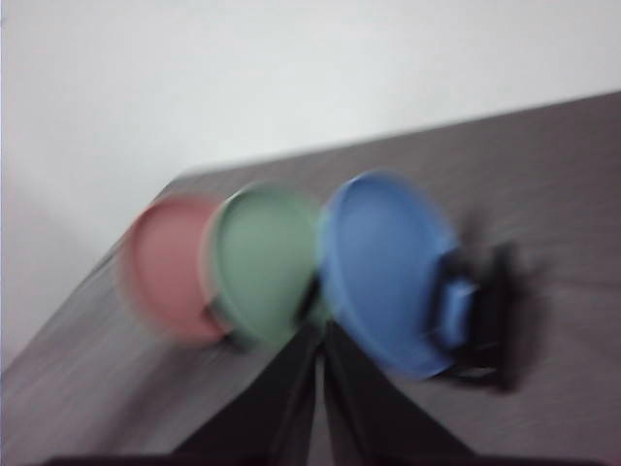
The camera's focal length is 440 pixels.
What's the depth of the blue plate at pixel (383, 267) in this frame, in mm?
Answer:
Looks like 441 mm.
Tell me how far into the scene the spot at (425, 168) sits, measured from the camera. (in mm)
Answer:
Somewhere near 696 mm.
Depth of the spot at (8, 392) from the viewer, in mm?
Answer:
Around 742 mm.
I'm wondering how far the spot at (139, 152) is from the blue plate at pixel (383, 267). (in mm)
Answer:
Estimated: 926 mm.
